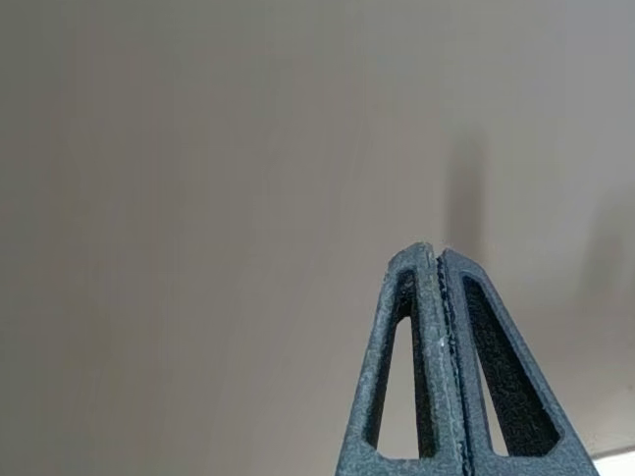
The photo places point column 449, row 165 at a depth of 0.450 metres.
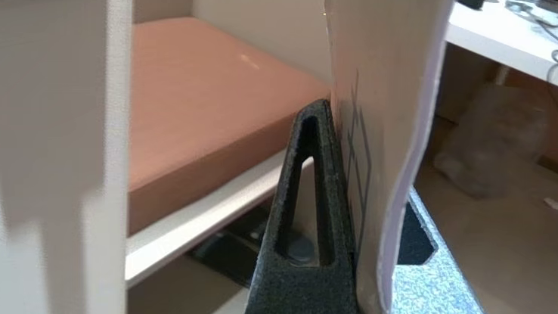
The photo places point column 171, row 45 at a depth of 1.017 metres.
